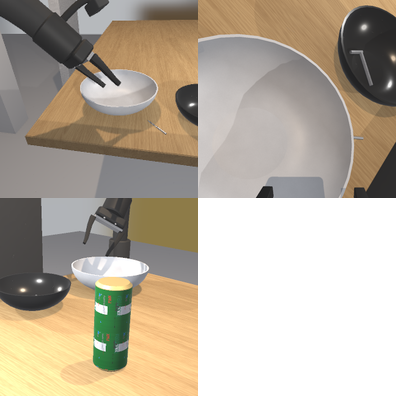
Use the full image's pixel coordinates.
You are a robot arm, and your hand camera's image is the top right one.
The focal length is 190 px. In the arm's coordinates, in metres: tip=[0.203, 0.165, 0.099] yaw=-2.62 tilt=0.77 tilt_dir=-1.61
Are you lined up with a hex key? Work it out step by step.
Hex key: pixel (364, 65)
Spot straight below the gripper: (284, 185)
Offset right in the picture ≈ 0.120 m
Offset up in the picture ≈ 0.183 m
Picture right, in the arm's axes = (cos(yaw), sin(yaw)) = (cos(-2.62), sin(-2.62)) = (-0.867, -0.498)
Picture up, in the arm's axes = (-sin(yaw), cos(yaw)) = (0.498, -0.867)
Move = offset right · picture right + offset up · picture up = 0.120 · (-0.867, -0.498) + 0.183 · (0.498, -0.867) = (-0.013, -0.218) m
New position = tip + move = (0.203, 0.165) + (-0.013, -0.218) = (0.190, -0.053) m
Length of the move = √((-0.013)² + (-0.218)²) = 0.218 m
Lined up (within 0.02 m)? 0.218 ≥ 0.02, so no
